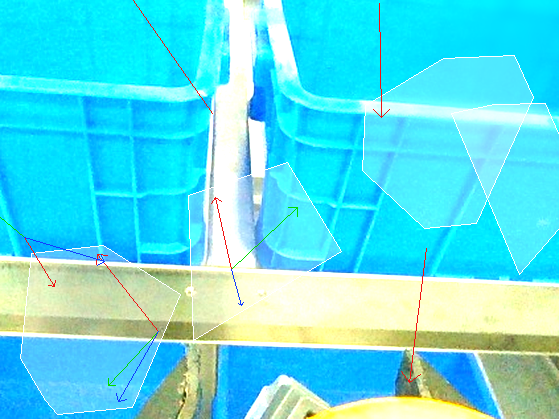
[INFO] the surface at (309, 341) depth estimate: 18.5 in
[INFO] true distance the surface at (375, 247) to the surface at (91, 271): 8.8 in
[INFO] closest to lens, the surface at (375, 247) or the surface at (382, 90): The surface at (375, 247)
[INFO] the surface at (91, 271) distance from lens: 15.8 in
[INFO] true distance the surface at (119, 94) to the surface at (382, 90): 16.9 in
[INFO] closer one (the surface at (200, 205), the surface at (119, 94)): The surface at (119, 94)
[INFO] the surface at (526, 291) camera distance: 18.0 in
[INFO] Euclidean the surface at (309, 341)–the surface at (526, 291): 7.4 in
